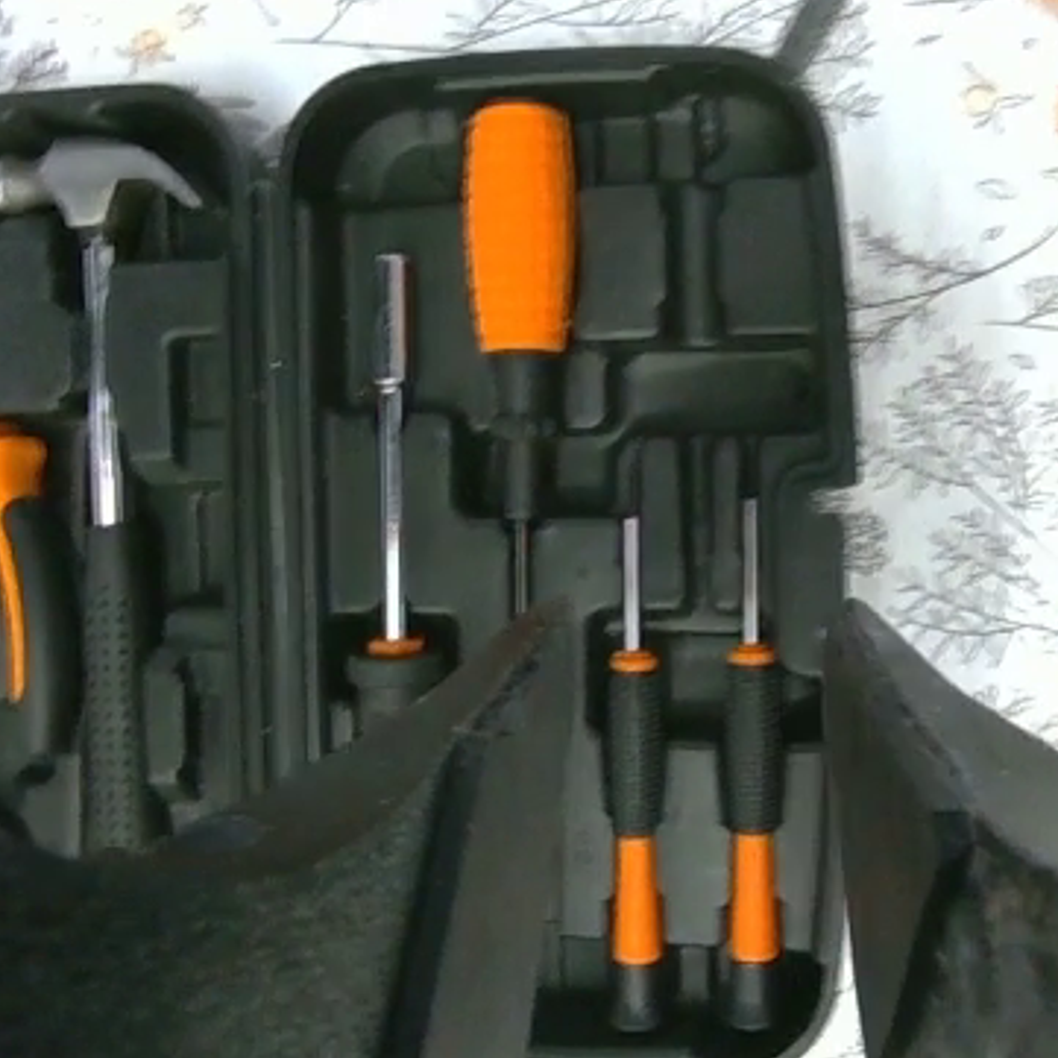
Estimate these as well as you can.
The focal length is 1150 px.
(1) A list of the two items meant to run from left to right was accidentally written right to left. Which item heads that mistaken list, the black handle located at (115, 810) or the orange handle located at (520, 165)?
1) the black handle
2) the orange handle
Solution: 2)
(2) Starting a slow upward pan at the bottom of the picture, which would a viewer see before the other: the orange handle located at (520, 165) or the black handle located at (115, 810)?
1) the orange handle
2) the black handle
Solution: 2)
(3) A guess about which side of the orange handle located at (520, 165) the black handle located at (115, 810) is on turned out incorrect. Which side was guessed, right or left?
1) left
2) right
Solution: 2)
